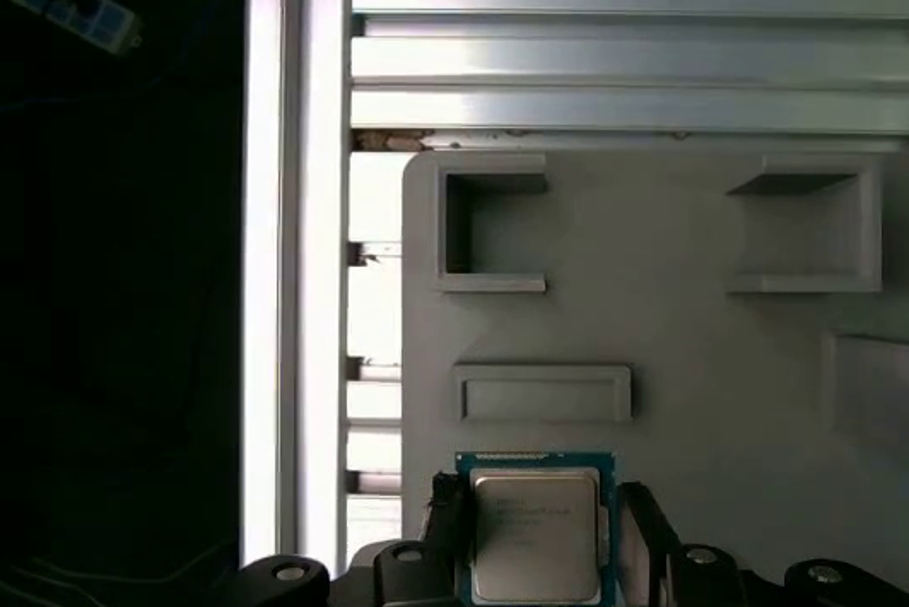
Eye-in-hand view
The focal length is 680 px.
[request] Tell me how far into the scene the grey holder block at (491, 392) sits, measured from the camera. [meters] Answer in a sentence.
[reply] Measured from the camera, the grey holder block at (491, 392) is 0.220 m away.
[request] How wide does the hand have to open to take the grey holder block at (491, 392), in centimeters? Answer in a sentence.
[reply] The width of the grey holder block at (491, 392) is 1.8 cm.
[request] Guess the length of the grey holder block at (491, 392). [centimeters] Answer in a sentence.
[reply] The object referred to as the grey holder block at (491, 392) is roughly 5.5 cm long.
